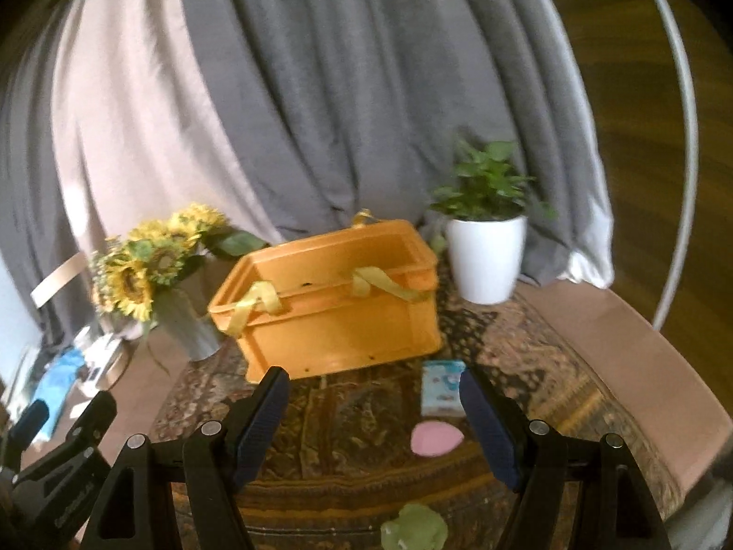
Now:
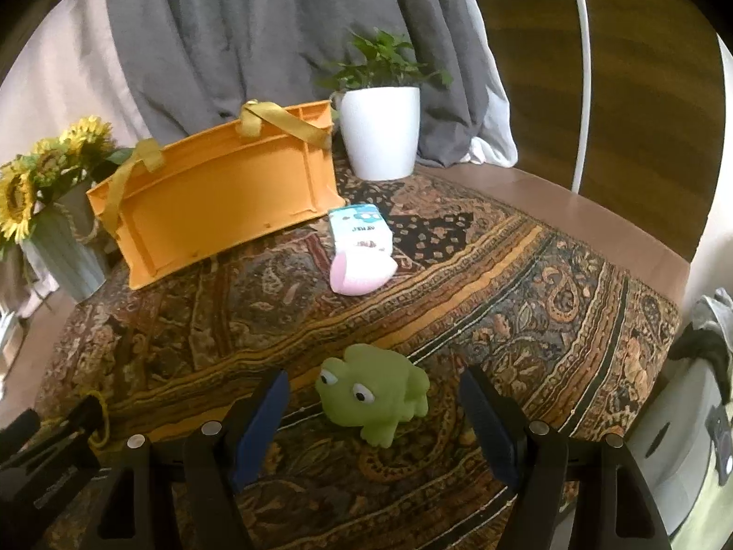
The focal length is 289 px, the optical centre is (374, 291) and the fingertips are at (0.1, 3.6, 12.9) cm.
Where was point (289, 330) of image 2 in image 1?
[374, 470]
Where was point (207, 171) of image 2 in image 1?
[321, 315]
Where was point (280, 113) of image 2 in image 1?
[388, 282]
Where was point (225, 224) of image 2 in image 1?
[335, 352]
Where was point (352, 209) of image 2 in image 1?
[443, 367]
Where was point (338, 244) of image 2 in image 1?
[424, 408]
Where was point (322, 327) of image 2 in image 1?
[397, 475]
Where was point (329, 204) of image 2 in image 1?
[426, 346]
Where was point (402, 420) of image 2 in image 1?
out of view
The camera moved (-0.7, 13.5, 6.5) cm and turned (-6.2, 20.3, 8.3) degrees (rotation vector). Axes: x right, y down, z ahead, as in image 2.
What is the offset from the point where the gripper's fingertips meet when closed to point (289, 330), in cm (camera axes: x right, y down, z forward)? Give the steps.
In image 1: (374, 470)
Lens distortion: too large to triangulate
Depth by eye ≈ 20.2 cm
Right of the camera ≈ -6.1 cm
Down from the camera ≈ 2.8 cm
From the fingertips = (right, down, depth) - fingertips = (-6.1, 2.8, 20.2) - (0.1, 3.6, 12.9) = (-6.2, -0.8, 7.3) cm
Between the fingers? no
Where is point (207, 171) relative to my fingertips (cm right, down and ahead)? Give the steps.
In image 1: (321, 315)
Lens distortion: too large to triangulate
Depth by eye ≈ 24.1 cm
Right of the camera ≈ -17.2 cm
Down from the camera ≈ -12.5 cm
From the fingertips = (right, down, depth) - fingertips = (-17.2, -12.5, 24.1) - (0.1, 3.6, 12.9) = (-17.3, -16.1, 11.2) cm
Between the fingers? no
